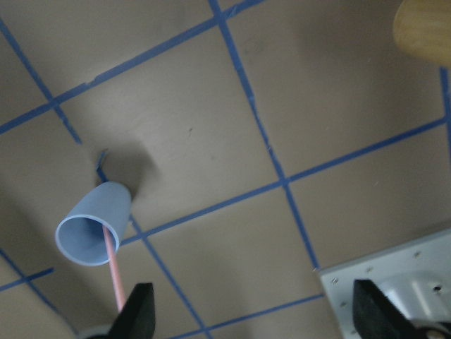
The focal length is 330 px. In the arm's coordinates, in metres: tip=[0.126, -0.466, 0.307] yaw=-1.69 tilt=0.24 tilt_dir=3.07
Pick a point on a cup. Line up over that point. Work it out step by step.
Cup: pixel (94, 229)
Spot straight below the gripper: (232, 134)
Error right in the picture ≈ -0.190 m
Error up in the picture ≈ -0.112 m
Picture right, in the arm's axes = (cos(yaw), sin(yaw)) = (cos(-1.69), sin(-1.69)) = (-0.119, -0.993)
Picture up, in the arm's axes = (-sin(yaw), cos(yaw)) = (0.993, -0.119)
Move = error right · picture right + error up · picture up = -0.190 · (-0.119, -0.993) + (-0.112) · (0.993, -0.119) = (-0.089, 0.202) m
New position = tip + move = (0.126, -0.466) + (-0.089, 0.202) = (0.037, -0.264) m
Length of the move = √((-0.089)² + 0.202²) = 0.221 m
Lined up already (within 0.02 m)? 0.221 ≥ 0.02, so no
